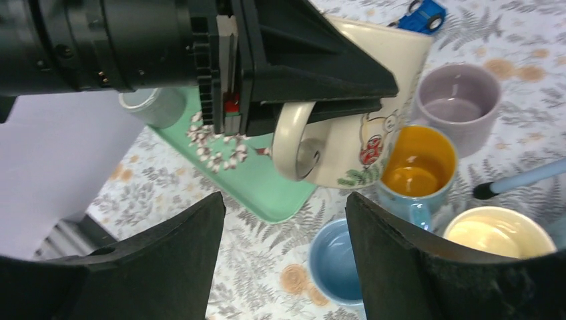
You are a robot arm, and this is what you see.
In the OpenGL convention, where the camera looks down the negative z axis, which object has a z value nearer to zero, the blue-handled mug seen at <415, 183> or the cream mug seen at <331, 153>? the cream mug
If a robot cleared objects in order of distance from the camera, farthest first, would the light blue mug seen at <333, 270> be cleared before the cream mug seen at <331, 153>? yes
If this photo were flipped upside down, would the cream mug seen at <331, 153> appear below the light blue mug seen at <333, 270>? yes
